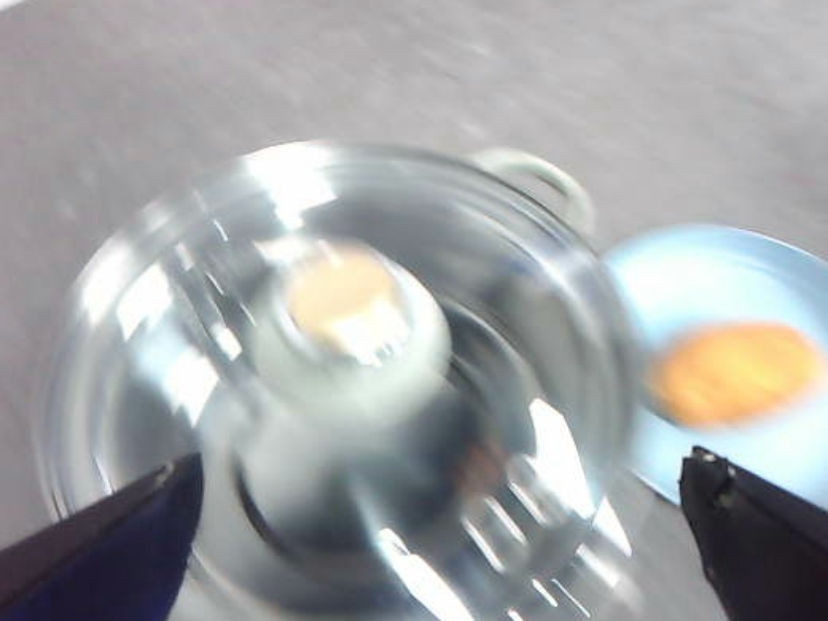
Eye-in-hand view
> Which direction, left or right, do you sweep the potato at <736, 371> to get it farther from the gripper, as the camera sees it?
right
> A hand reaching in from which edge of the photo is less likely to knock the potato at <736, 371>, right or left?
left
